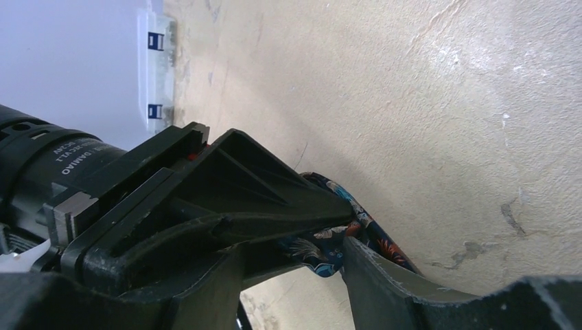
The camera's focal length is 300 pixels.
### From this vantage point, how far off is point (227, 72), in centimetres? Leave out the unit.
31.7

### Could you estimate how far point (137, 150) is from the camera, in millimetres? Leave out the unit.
126

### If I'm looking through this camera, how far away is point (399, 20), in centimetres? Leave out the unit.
13.6

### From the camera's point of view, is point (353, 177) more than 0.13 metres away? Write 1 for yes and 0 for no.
1

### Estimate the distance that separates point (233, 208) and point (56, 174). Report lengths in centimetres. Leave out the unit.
7.0

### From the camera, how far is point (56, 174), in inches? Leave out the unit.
4.5

